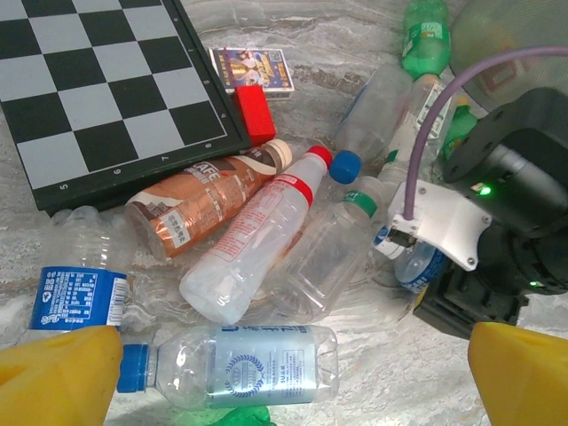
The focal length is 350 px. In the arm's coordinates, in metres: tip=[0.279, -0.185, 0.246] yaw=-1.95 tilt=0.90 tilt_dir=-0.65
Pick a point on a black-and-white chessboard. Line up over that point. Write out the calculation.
Black-and-white chessboard: at (113, 98)
Going straight down, the gripper lands at: (215, 355)
Offset right in the image ≈ -0.105 m
Offset up in the image ≈ 0.207 m
Image right, in the arm's axes = (cos(yaw), sin(yaw)) = (cos(-1.95), sin(-1.95)) = (-0.370, -0.929)
Image up, in the arm's axes = (-sin(yaw), cos(yaw)) = (0.929, -0.370)
Move = offset right × image right + offset up × image up = -0.105 × (-0.370, -0.929) + 0.207 × (0.929, -0.370) = (0.231, 0.021) m
New position = tip + move = (0.279, -0.185) + (0.231, 0.021) = (0.510, -0.164) m
Length of the move = √(0.231² + 0.021²) = 0.232 m
Lined up already (within 0.02 m)? 0.232 ≥ 0.02, so no
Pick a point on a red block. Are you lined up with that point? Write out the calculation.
Red block: at (249, 98)
Going straight down, the gripper lands at: (215, 355)
Offset right in the image ≈ 0.017 m
Offset up in the image ≈ 0.247 m
Image right, in the arm's axes = (cos(yaw), sin(yaw)) = (cos(-1.95), sin(-1.95)) = (-0.370, -0.929)
Image up, in the arm's axes = (-sin(yaw), cos(yaw)) = (0.929, -0.370)
Move = offset right × image right + offset up × image up = 0.017 × (-0.370, -0.929) + 0.247 × (0.929, -0.370) = (0.223, -0.107) m
New position = tip + move = (0.279, -0.185) + (0.223, -0.107) = (0.502, -0.292) m
Length of the move = √(0.223² + (-0.107)²) = 0.247 m
Lined up (within 0.02 m)? 0.247 ≥ 0.02, so no
